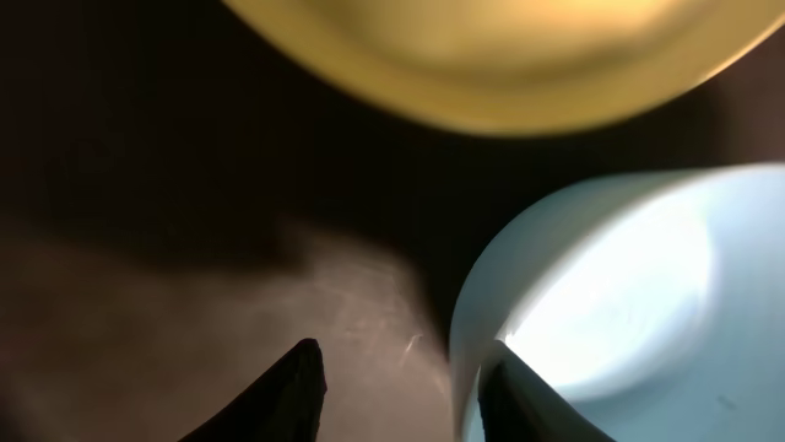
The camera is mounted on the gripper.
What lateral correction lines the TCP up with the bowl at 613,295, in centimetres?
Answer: 6.9 right
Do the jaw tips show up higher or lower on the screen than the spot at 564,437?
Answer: higher
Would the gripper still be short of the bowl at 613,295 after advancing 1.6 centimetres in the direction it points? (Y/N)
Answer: Y
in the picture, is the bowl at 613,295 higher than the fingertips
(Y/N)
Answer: Y
